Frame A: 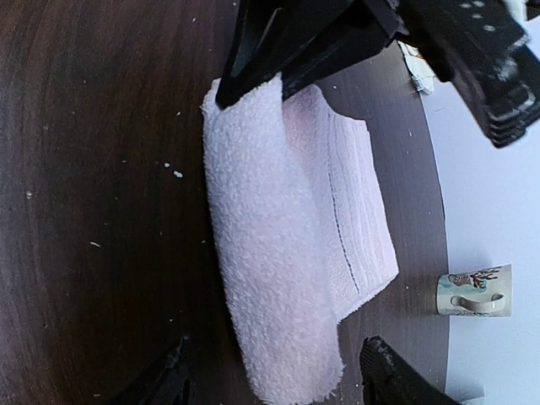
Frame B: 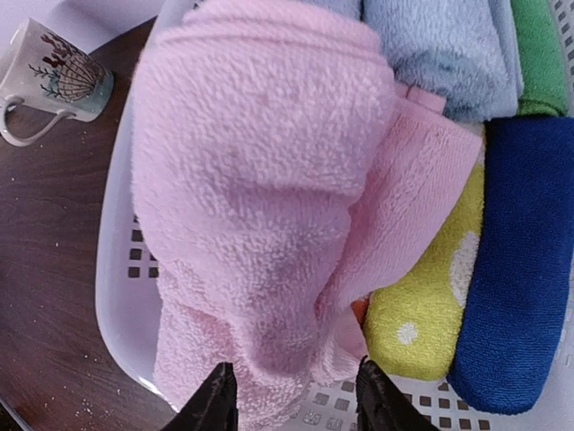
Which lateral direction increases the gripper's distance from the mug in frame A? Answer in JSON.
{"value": "left"}
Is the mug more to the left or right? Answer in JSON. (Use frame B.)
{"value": "left"}
